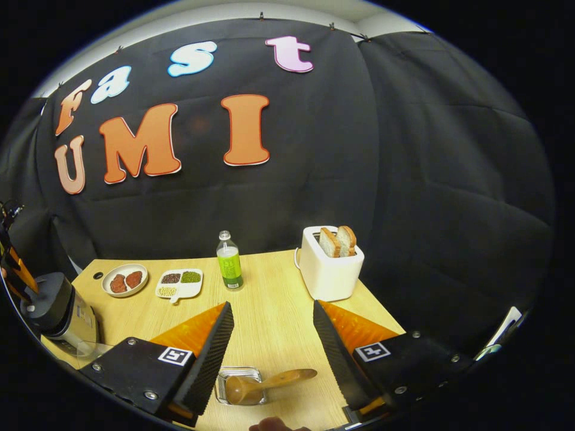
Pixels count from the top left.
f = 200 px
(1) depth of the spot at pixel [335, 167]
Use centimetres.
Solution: 76.4 centimetres
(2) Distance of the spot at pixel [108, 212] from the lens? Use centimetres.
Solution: 57.4 centimetres
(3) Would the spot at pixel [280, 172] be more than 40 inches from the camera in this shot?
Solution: no
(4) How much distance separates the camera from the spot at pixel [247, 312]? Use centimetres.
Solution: 45.0 centimetres
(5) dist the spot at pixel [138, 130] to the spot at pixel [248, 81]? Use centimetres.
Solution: 48.1 centimetres
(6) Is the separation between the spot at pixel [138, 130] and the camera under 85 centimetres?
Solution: yes
